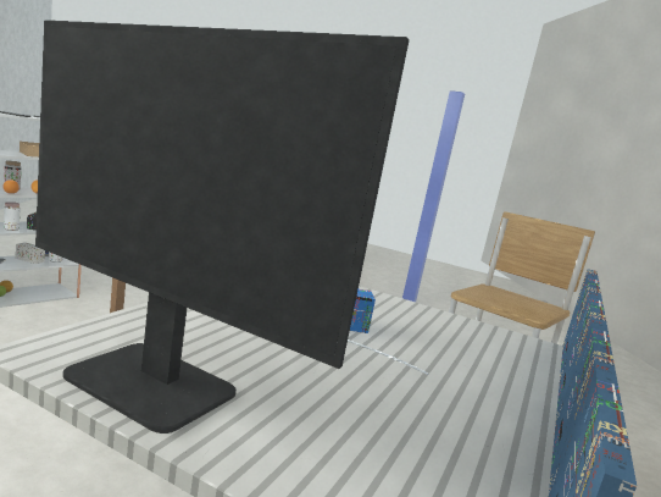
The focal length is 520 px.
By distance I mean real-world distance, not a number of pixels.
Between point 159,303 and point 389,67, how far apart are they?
0.446m

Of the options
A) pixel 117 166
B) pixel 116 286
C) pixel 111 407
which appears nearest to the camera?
pixel 111 407

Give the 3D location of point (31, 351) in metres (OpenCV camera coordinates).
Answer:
(-0.473, 0.163, 0.775)

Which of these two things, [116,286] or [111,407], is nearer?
[111,407]

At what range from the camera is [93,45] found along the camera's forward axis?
0.724 meters

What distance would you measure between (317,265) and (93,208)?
0.389 metres

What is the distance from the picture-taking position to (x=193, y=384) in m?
0.762

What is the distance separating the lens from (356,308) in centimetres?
113.6

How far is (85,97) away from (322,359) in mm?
514

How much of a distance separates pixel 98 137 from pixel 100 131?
0.010m

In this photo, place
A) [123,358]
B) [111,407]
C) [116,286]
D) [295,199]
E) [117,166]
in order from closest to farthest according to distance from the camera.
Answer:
1. [295,199]
2. [111,407]
3. [117,166]
4. [123,358]
5. [116,286]

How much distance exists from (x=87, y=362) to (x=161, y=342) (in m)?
0.131

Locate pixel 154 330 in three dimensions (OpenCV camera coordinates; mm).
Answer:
(-260, 121, 744)

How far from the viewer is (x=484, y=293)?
2667 millimetres

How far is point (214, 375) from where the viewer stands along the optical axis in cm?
80.2

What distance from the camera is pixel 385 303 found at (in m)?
1.401

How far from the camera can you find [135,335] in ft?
2.981

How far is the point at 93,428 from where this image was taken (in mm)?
645

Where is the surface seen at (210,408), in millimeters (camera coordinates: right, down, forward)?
(-168, 225, 712)

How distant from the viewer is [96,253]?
2.521 ft

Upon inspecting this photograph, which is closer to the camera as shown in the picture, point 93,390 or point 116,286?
point 93,390

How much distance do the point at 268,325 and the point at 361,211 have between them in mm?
186
